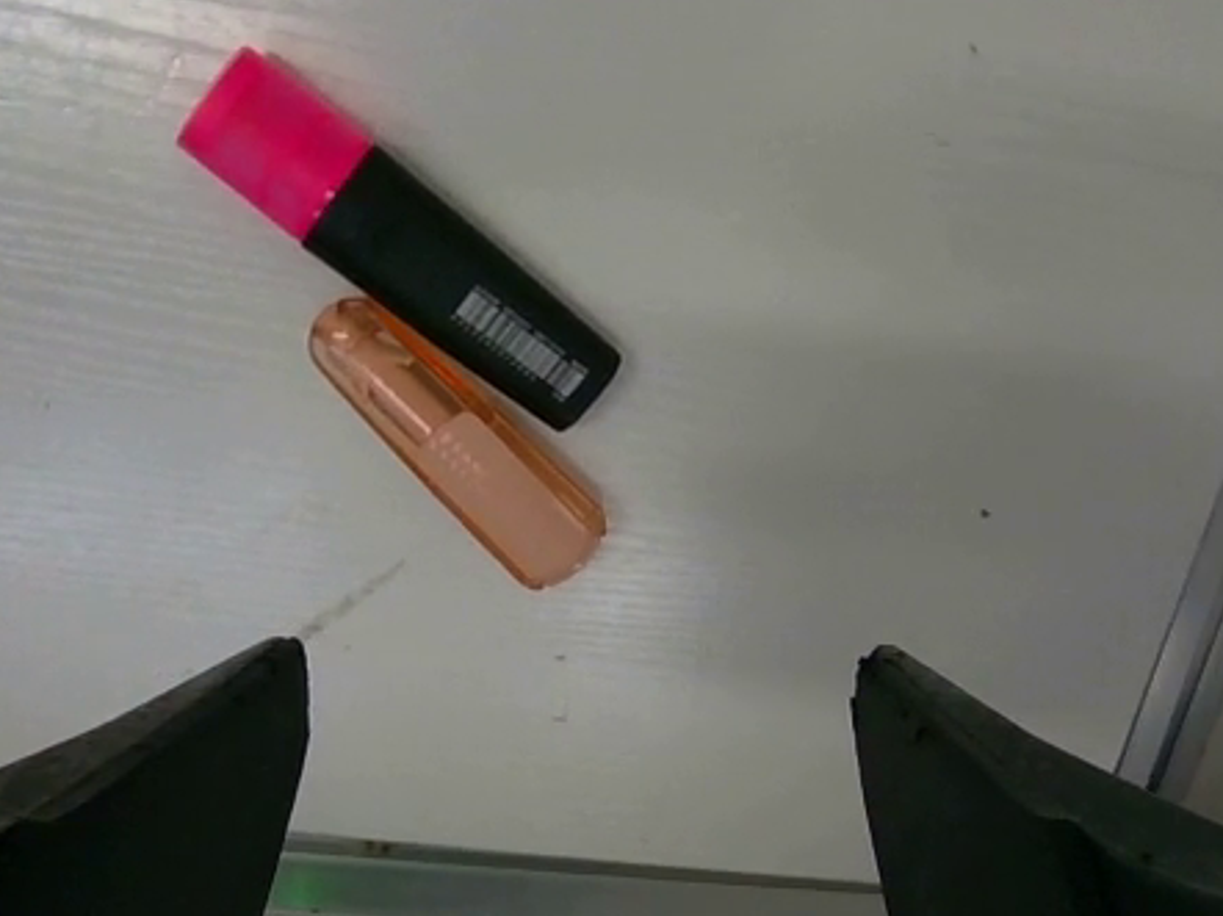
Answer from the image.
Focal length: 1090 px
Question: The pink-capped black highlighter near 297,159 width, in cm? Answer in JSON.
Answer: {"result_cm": 2.5}

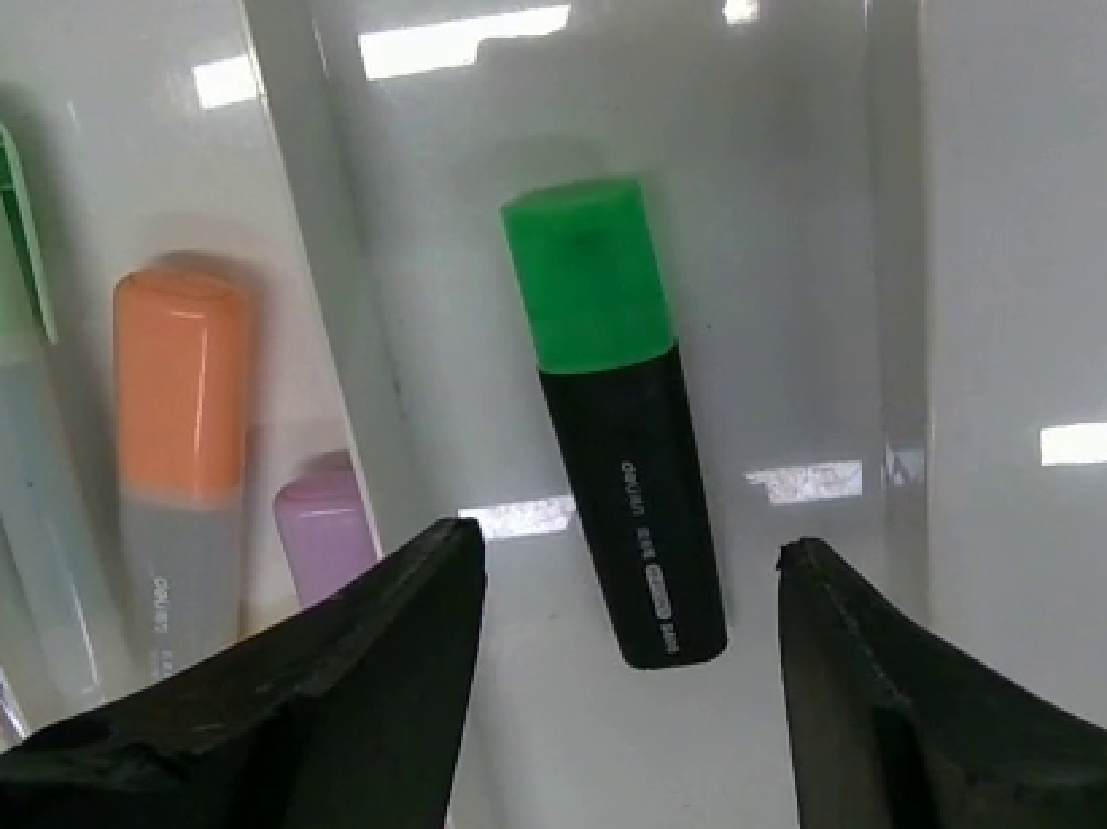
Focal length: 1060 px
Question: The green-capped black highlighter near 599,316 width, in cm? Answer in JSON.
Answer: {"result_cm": 2.5}

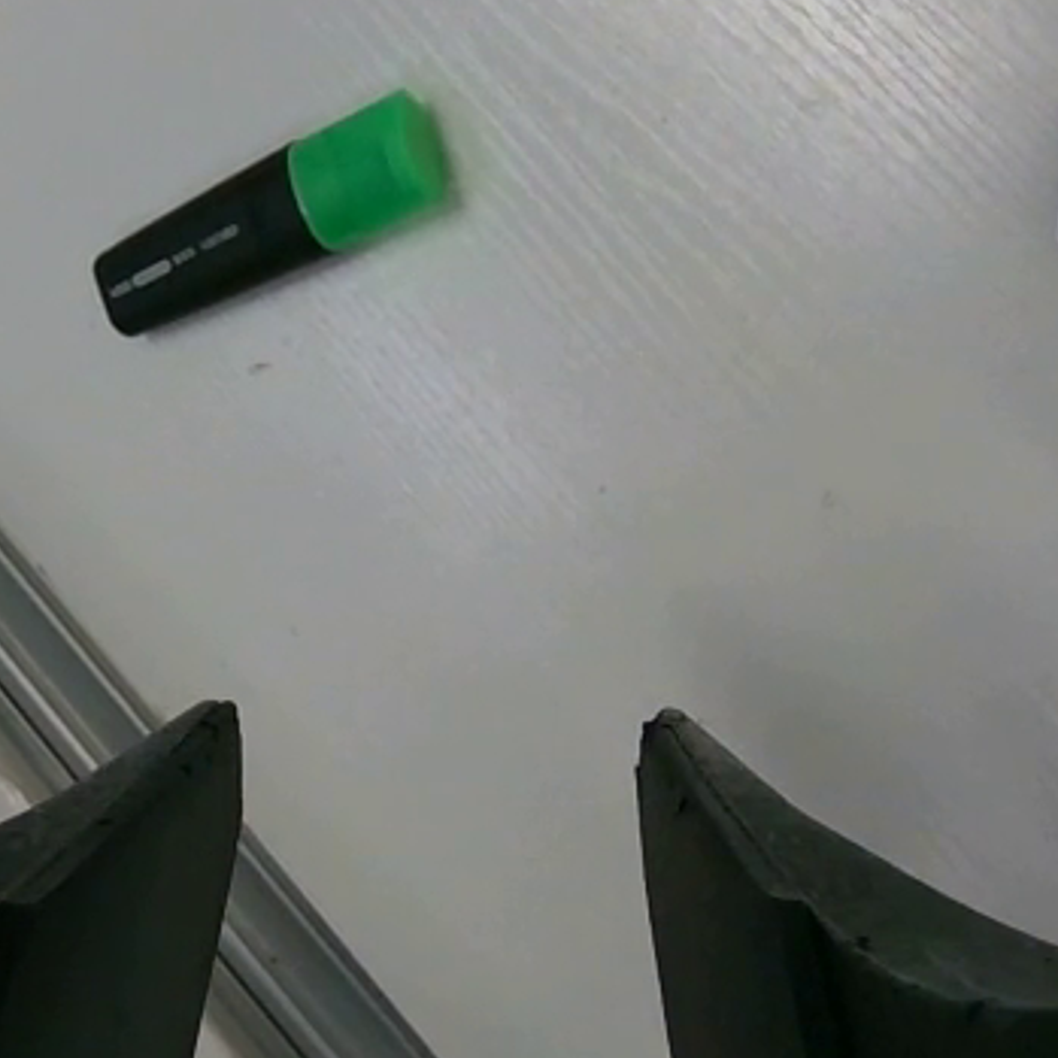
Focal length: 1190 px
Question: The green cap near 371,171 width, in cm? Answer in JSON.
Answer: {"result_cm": 3.5}

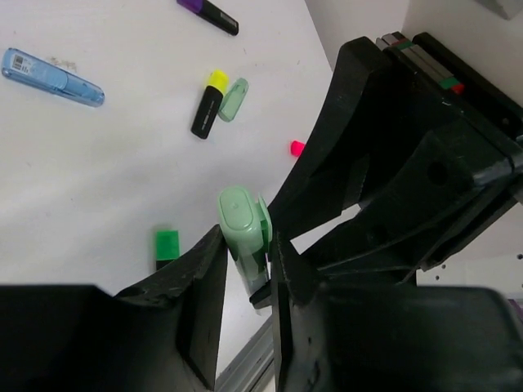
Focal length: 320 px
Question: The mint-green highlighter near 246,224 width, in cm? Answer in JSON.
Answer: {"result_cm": 1.8}

